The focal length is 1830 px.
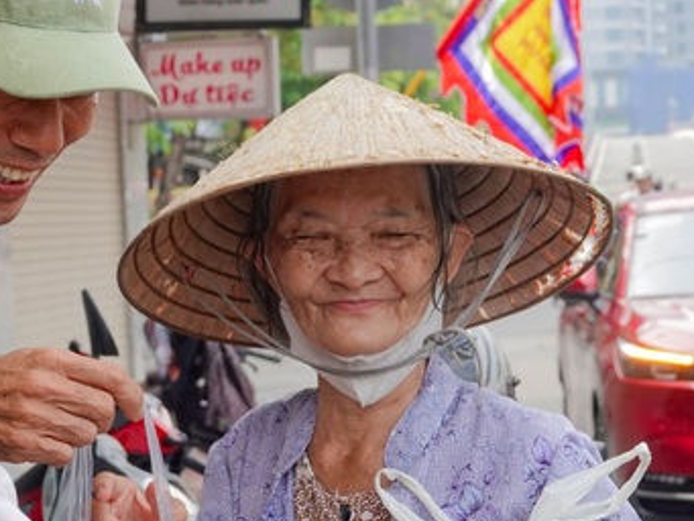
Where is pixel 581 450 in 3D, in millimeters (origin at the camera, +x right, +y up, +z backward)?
(318, -259, -2507)

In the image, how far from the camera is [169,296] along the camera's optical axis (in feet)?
9.88

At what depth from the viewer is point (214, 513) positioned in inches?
106

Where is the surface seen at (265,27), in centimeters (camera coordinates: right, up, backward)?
(-43, 124, -979)

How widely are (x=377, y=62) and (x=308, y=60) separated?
2.74 feet

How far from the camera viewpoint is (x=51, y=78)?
2.26 metres

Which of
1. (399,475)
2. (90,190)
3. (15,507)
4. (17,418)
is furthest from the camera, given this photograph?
(90,190)

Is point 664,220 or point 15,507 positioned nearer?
point 15,507

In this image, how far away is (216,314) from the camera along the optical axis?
2895 millimetres

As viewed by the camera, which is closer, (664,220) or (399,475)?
(399,475)

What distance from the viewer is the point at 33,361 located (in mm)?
2106

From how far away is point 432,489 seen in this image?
2.50m

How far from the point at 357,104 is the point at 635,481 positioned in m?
0.65

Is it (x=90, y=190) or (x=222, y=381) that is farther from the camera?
(x=90, y=190)

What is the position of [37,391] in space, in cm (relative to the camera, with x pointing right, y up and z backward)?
(-35, -15, -209)

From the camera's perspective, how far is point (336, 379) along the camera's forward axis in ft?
8.53

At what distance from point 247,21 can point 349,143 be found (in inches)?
279

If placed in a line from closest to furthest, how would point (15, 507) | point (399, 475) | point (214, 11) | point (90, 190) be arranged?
point (399, 475) → point (15, 507) → point (214, 11) → point (90, 190)

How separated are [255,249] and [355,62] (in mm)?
17669

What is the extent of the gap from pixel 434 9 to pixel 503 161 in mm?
46673

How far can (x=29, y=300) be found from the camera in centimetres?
1192

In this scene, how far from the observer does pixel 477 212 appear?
2879 mm

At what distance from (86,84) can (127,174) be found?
13.8 meters
